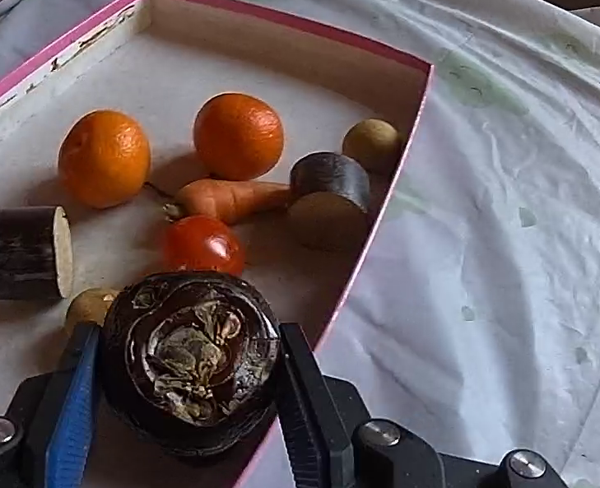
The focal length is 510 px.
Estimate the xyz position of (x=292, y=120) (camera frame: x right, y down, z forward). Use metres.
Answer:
(-0.003, -0.062, 0.254)

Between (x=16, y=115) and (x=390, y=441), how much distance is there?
0.237m

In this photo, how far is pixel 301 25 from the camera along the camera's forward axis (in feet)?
0.882

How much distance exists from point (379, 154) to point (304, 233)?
5.4 centimetres

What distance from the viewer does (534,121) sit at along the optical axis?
281 millimetres

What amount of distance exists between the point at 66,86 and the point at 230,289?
0.669 feet

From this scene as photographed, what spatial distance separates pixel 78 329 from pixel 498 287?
172 millimetres

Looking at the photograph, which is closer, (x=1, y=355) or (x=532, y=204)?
(x=1, y=355)

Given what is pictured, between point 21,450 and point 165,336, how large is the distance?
0.041m

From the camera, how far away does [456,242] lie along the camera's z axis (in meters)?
0.222

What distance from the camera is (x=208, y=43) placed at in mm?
289

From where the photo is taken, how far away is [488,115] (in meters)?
0.282

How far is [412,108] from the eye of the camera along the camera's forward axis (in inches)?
10.25

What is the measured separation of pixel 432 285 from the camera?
206mm

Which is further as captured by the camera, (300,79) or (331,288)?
(300,79)

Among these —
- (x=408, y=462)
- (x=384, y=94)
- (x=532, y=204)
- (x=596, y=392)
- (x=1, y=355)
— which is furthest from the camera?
(x=384, y=94)

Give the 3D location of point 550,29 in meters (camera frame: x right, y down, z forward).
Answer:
(0.211, -0.162, 0.347)

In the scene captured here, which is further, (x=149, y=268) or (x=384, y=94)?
(x=384, y=94)

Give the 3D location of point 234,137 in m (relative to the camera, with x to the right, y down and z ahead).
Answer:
(-0.026, -0.043, 0.201)

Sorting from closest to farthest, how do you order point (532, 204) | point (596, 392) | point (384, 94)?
point (596, 392)
point (532, 204)
point (384, 94)

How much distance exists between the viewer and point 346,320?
192 mm

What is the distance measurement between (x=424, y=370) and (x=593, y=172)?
0.174 m

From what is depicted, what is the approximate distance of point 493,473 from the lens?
0.268ft
